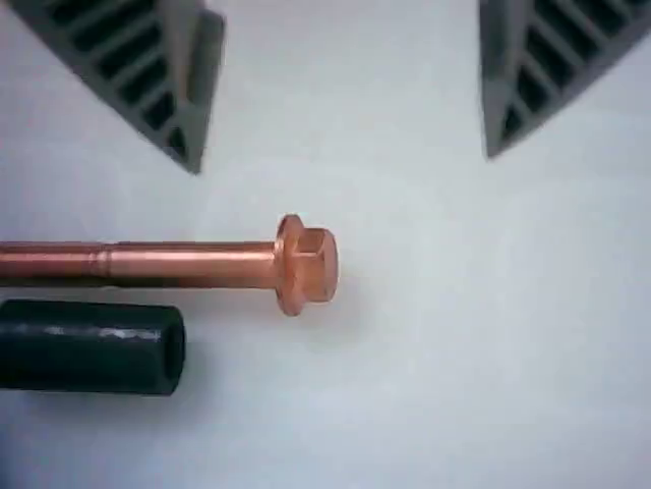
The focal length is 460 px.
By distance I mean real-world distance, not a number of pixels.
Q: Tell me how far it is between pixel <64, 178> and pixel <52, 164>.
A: 0.8 centimeters.
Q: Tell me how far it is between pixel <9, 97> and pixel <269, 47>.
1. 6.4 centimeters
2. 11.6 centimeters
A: 2.
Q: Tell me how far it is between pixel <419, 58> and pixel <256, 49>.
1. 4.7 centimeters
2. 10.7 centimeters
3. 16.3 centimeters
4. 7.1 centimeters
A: 4.
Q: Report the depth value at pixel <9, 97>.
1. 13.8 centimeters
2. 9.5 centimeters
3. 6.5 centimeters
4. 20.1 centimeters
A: 4.
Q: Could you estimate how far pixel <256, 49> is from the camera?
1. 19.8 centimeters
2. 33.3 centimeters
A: 1.
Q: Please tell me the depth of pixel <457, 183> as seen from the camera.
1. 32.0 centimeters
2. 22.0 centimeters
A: 2.
